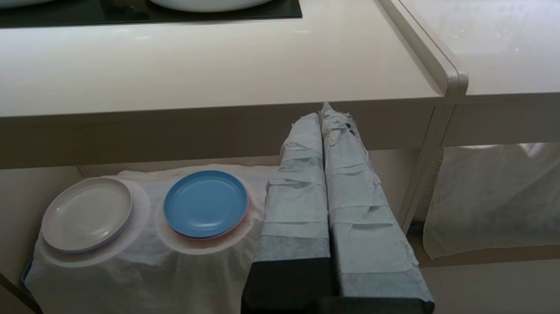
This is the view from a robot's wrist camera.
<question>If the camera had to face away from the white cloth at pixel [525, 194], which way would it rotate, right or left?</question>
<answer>Left</answer>
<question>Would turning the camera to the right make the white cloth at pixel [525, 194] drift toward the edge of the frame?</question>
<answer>No</answer>
